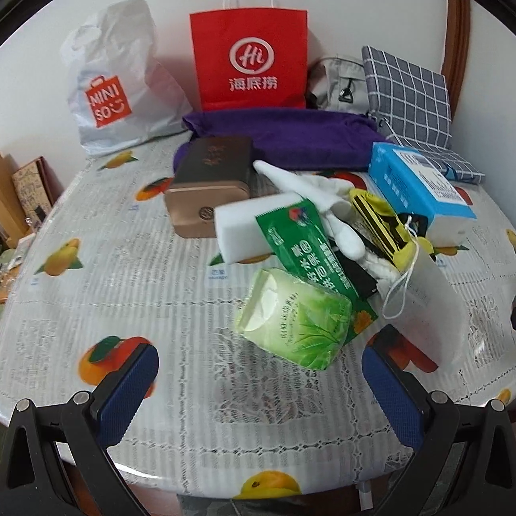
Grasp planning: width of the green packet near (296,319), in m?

0.074 m

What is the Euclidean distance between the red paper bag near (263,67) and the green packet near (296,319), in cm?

48.7 cm

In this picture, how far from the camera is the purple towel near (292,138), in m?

0.388 m

